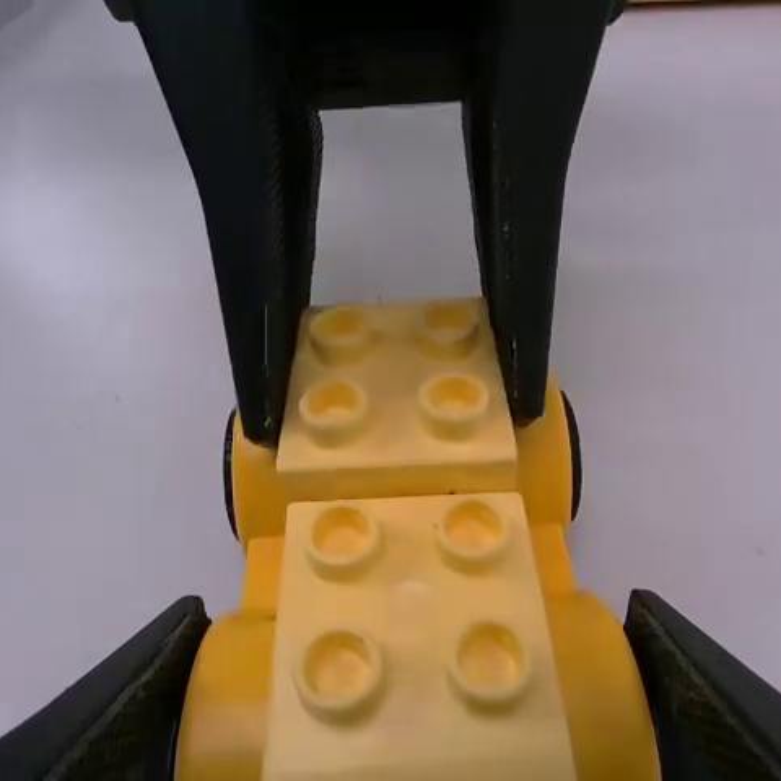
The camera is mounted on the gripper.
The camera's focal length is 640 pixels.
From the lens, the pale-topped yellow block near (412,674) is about 7 cm away.
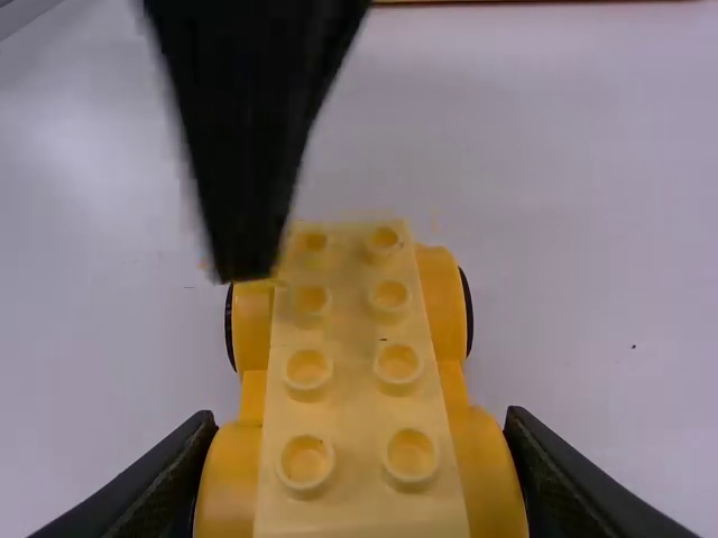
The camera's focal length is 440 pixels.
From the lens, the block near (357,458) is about 7 cm away.
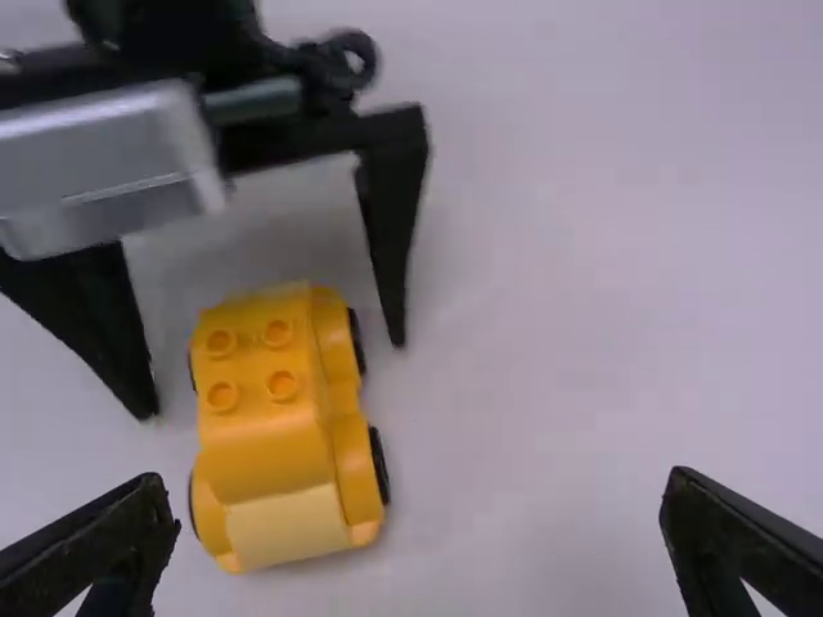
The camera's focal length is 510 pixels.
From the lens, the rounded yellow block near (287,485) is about 14 cm away.
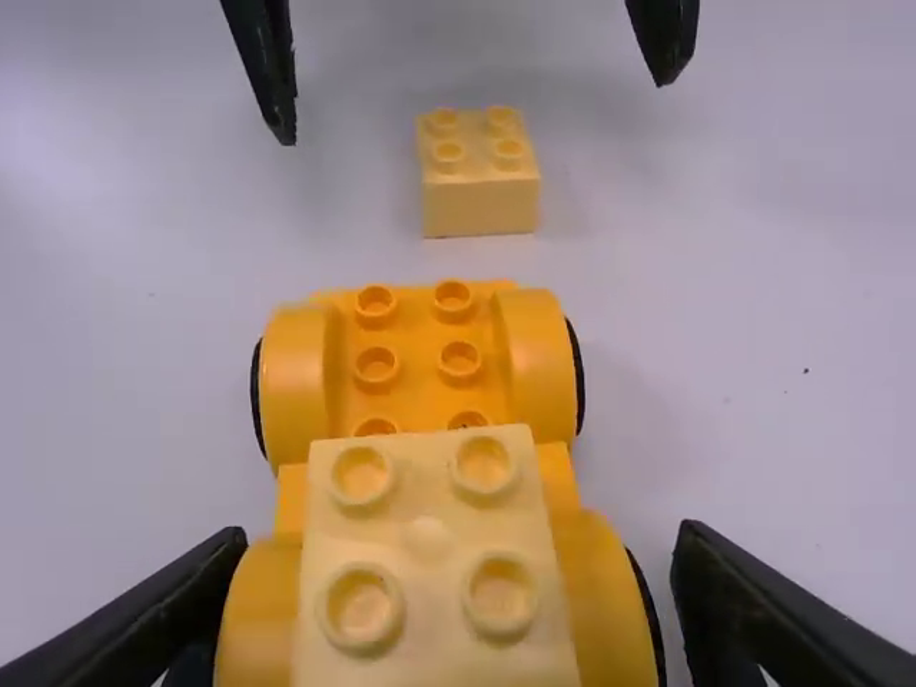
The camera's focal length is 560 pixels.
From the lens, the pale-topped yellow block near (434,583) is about 6 cm away.
